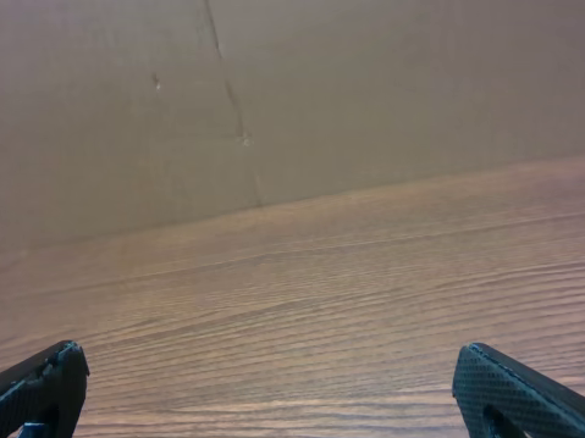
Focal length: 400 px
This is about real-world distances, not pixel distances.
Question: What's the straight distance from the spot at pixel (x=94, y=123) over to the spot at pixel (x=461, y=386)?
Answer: They're about 628 mm apart.

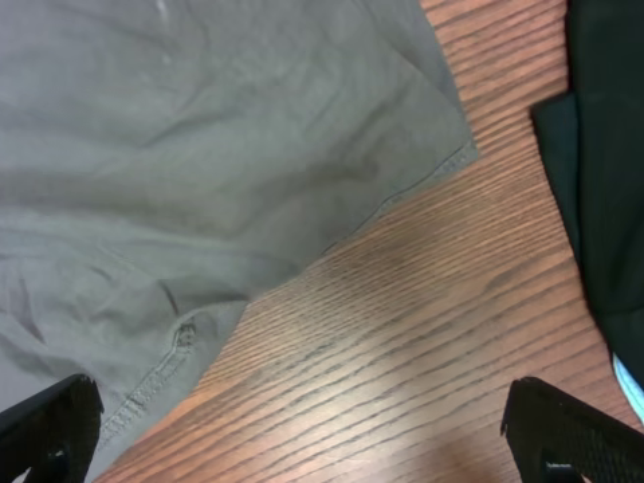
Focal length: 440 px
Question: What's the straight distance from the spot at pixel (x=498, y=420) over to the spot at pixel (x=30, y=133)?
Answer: They're about 316 mm apart.

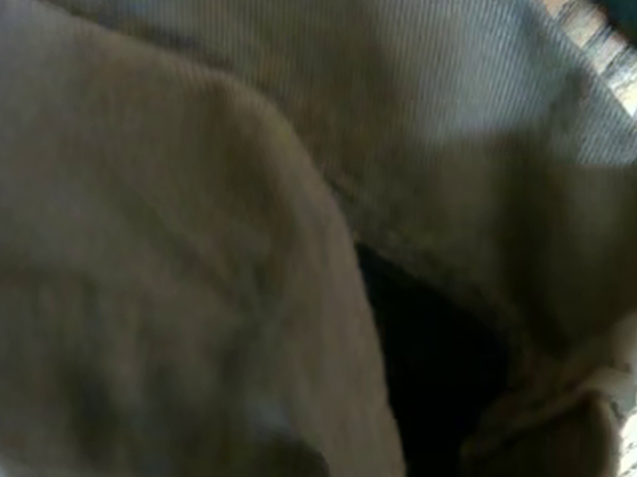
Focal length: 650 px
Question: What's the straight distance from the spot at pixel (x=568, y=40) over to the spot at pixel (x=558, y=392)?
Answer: They're about 45 mm apart.

